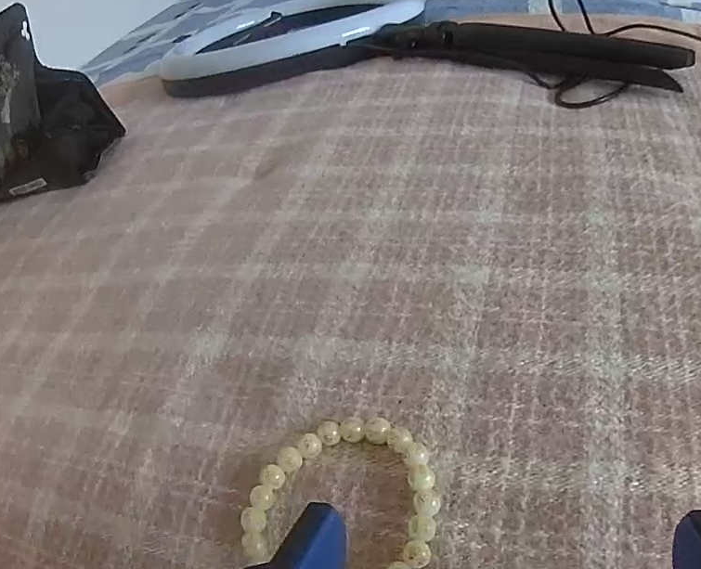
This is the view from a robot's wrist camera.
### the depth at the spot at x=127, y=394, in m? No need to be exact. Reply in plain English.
The distance from the camera to the spot at x=127, y=394 is 0.21 m.

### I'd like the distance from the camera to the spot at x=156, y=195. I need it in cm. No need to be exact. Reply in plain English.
The spot at x=156, y=195 has a depth from the camera of 33 cm.

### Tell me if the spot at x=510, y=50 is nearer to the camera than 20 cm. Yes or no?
No

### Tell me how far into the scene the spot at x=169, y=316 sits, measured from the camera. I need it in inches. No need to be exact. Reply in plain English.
The camera sees the spot at x=169, y=316 at a depth of 10 in.

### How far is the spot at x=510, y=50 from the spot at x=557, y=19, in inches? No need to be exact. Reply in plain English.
The distance of the spot at x=510, y=50 from the spot at x=557, y=19 is about 4 in.

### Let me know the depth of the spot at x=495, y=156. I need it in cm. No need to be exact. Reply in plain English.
Seen from the camera, the spot at x=495, y=156 lies at a depth of 28 cm.

